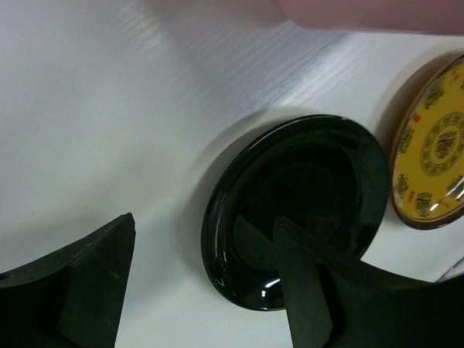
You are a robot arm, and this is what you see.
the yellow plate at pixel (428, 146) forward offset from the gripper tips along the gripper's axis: 9.5 centimeters.
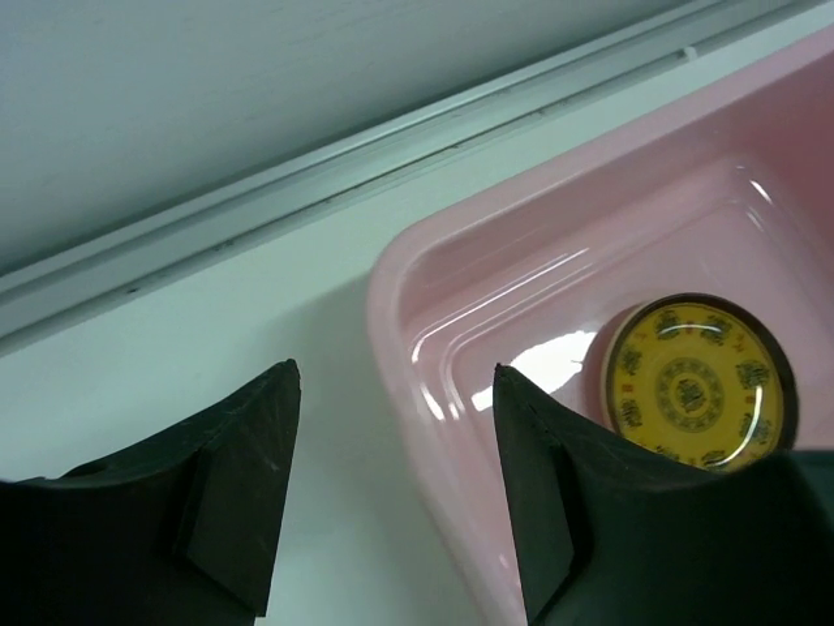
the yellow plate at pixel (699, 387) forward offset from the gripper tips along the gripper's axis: 11.5 centimeters.
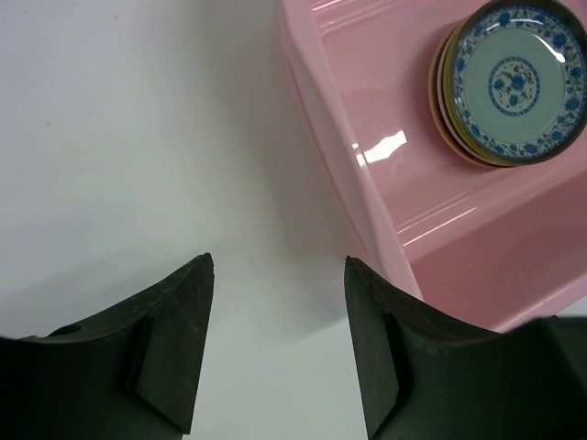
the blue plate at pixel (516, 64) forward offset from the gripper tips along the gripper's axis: 24.0 centimeters.
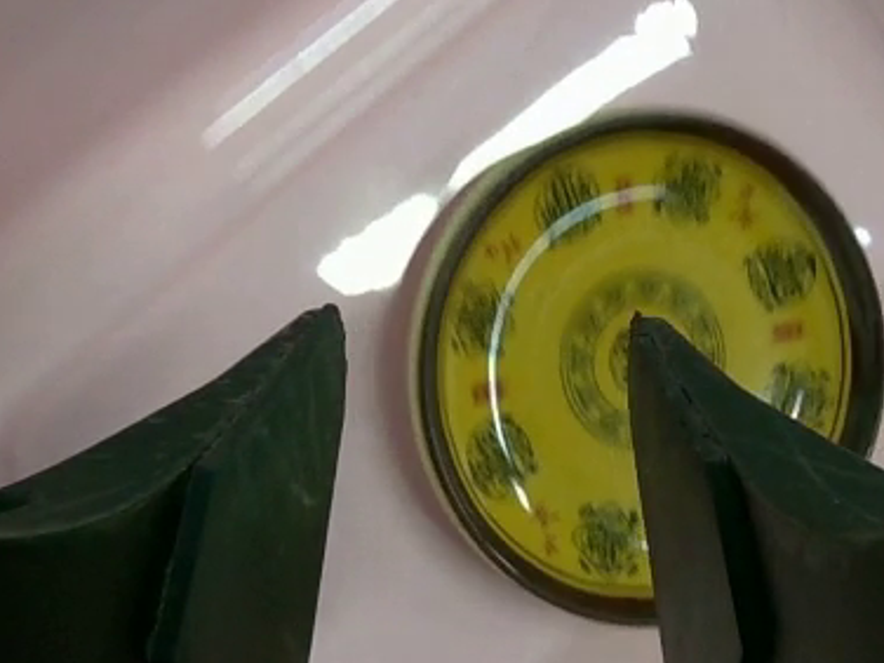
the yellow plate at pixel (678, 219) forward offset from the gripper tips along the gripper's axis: 9.8 centimeters.
